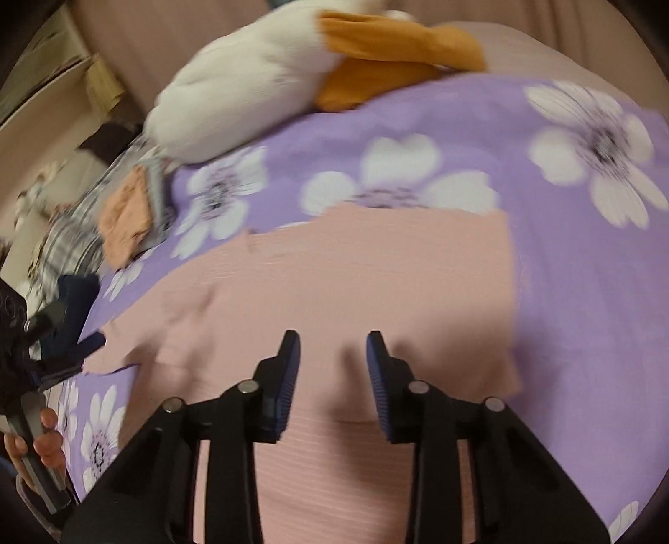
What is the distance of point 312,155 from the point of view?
29.0cm

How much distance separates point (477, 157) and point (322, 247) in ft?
0.609

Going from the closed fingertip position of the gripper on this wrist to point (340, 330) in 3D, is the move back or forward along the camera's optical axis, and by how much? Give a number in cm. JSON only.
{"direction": "forward", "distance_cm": 5.6}

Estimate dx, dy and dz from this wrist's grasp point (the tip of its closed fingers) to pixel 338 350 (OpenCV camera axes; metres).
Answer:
(0.001, 0.018, 0.048)

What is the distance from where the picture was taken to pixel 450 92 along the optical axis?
20.9 cm

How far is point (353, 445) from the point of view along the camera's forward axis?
133mm

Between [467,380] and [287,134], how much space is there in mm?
342

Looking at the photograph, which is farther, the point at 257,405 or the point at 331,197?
the point at 331,197

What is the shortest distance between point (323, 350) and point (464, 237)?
0.464 ft

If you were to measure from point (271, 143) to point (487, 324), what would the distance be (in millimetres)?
335

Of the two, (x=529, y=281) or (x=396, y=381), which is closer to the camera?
(x=396, y=381)

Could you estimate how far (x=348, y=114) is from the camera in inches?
10.55

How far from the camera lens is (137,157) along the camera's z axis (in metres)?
0.775

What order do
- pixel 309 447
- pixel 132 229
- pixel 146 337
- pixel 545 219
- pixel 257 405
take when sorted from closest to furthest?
1. pixel 257 405
2. pixel 309 447
3. pixel 545 219
4. pixel 146 337
5. pixel 132 229

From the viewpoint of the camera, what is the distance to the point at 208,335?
0.232m

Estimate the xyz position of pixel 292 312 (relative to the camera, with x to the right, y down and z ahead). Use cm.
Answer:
(-3.6, 3.3, 21.3)

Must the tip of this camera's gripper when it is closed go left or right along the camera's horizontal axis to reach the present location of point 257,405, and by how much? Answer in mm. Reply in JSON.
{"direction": "left", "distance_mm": 27}

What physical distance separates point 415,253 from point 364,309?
0.061 m

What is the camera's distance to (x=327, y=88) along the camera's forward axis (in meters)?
0.266

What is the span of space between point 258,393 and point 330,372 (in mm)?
100

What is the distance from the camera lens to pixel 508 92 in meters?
0.173

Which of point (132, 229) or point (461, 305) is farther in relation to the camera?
point (132, 229)

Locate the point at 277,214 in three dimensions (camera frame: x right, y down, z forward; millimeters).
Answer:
(-71, -72, 303)

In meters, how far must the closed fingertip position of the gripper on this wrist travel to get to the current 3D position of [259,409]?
0.062

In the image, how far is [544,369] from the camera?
0.363 ft

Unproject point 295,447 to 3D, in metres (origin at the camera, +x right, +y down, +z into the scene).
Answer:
(-0.027, 0.116, 0.143)

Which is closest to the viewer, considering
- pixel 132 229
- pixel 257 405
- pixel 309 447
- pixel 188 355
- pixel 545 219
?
pixel 257 405
